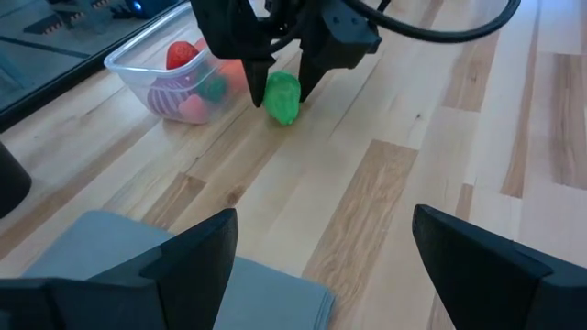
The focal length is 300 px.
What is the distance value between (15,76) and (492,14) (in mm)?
3445

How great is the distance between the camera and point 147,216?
290mm

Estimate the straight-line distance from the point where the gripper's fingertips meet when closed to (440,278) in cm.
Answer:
4.2

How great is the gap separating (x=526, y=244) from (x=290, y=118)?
24.2 centimetres

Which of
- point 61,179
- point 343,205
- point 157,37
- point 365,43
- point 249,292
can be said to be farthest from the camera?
point 157,37

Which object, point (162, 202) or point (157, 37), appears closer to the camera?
point (162, 202)

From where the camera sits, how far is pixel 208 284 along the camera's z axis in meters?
0.081

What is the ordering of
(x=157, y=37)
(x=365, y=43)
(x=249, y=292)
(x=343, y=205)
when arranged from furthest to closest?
(x=157, y=37), (x=343, y=205), (x=365, y=43), (x=249, y=292)

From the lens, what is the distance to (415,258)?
0.736 ft

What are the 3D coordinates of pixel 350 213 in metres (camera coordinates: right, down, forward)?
(0.047, 0.039, 0.258)

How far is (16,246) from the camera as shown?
0.953ft

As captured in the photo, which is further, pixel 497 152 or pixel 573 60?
pixel 573 60

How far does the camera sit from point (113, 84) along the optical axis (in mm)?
477

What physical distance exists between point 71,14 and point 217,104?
4.000 meters

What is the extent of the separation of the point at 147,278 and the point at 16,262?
0.328 metres

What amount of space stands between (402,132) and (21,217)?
0.415m

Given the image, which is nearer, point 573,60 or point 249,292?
point 249,292

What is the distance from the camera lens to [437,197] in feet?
0.839

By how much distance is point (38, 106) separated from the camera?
45.5 cm

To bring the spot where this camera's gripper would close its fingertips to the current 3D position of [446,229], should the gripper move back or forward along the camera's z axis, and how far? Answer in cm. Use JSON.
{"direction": "back", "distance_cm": 2.4}

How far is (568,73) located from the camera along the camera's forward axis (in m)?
0.334

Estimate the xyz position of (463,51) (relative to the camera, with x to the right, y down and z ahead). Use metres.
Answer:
(0.223, -0.155, 0.393)

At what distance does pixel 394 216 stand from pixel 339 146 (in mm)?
97

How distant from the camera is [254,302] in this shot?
0.210 m

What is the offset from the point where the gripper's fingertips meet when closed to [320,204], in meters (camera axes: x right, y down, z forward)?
(0.012, 0.014, 0.159)

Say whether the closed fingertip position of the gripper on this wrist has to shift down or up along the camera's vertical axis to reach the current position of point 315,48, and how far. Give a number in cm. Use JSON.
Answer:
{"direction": "up", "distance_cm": 12.3}

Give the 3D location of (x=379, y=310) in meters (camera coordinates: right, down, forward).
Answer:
(0.057, 0.099, 0.205)
